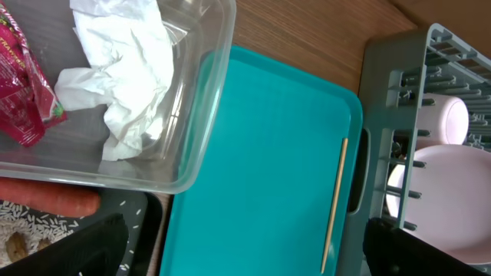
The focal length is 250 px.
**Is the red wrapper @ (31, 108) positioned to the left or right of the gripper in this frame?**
Pretty sure it's left.

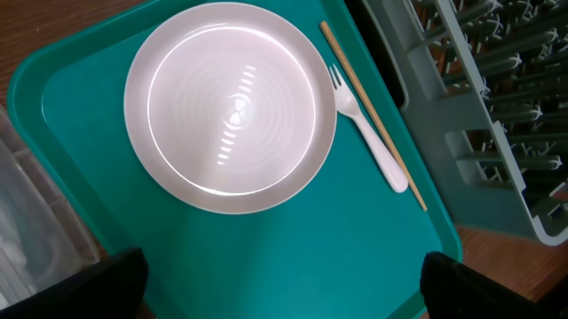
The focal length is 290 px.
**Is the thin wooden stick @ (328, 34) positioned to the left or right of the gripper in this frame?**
Pretty sure it's right.

